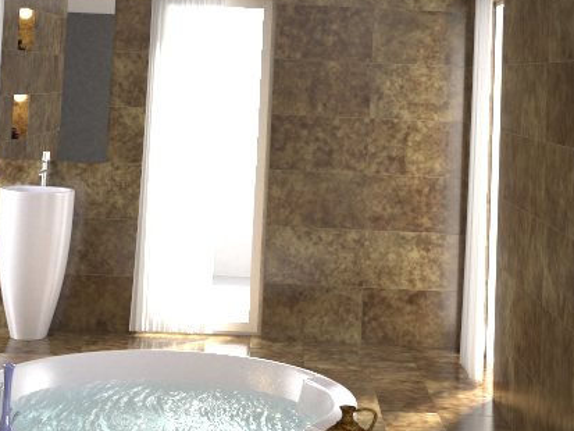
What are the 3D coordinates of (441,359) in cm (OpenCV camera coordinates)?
(94, 85, 766)

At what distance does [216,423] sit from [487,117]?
236 cm

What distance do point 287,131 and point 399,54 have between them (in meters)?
0.88

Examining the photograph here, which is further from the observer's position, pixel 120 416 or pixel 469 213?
pixel 469 213

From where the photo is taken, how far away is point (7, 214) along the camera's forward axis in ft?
24.6

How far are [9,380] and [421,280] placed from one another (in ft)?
12.1

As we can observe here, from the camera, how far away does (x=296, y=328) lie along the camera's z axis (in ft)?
26.1

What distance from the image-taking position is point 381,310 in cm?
796

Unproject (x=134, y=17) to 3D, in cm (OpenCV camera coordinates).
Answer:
(-100, -128, 775)

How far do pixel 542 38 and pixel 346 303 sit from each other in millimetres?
2889

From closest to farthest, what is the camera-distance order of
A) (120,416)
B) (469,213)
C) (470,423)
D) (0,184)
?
(120,416), (470,423), (469,213), (0,184)

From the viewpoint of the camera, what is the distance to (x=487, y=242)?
7.70 m

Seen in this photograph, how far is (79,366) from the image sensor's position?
6415 millimetres

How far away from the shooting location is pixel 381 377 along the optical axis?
7144 mm

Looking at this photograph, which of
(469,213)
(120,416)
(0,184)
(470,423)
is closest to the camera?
(120,416)

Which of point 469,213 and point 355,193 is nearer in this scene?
point 469,213

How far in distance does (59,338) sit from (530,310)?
321cm

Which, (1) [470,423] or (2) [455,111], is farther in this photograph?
(2) [455,111]

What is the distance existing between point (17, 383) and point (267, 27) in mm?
2912

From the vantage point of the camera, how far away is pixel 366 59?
7.77 m

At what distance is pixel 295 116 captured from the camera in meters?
7.82

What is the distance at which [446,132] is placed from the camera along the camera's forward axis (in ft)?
25.7

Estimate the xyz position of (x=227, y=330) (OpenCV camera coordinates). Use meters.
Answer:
(-0.38, 0.71, 8.07)
